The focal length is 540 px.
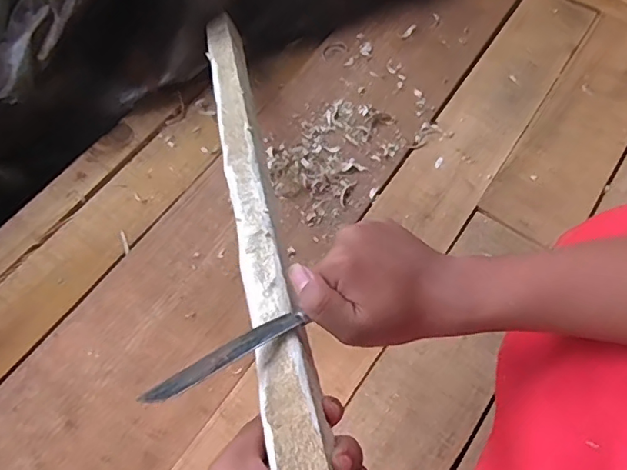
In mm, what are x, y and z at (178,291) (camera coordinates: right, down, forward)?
(-154, 66, 624)

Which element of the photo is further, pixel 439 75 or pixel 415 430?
pixel 439 75

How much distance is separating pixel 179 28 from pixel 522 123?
18.71 inches

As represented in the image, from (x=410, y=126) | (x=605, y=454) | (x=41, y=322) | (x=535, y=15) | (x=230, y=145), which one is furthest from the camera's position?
(x=535, y=15)

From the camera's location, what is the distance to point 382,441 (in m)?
0.528

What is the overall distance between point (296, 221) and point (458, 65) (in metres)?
0.332

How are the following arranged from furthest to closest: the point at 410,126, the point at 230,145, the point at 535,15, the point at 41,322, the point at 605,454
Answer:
the point at 535,15, the point at 410,126, the point at 41,322, the point at 230,145, the point at 605,454

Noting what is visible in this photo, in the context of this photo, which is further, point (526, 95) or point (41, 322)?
point (526, 95)

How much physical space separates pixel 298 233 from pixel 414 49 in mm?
328

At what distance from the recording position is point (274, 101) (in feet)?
2.438

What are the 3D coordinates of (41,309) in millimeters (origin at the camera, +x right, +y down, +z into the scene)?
(-309, 86, 632)

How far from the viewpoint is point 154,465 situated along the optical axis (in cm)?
54.6

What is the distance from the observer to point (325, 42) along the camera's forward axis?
0.783 m

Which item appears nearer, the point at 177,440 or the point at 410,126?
the point at 177,440

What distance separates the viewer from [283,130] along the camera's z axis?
71.6 cm

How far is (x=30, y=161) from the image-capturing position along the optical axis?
106.0 centimetres

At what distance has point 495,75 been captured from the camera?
0.746 metres

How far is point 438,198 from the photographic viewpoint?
0.654 meters

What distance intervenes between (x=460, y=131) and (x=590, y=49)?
24.1 cm

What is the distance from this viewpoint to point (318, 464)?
0.283 metres

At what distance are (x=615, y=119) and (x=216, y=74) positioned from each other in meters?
0.516

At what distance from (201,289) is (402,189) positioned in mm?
270

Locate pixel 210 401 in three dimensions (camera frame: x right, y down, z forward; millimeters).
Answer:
(-107, 175, 566)
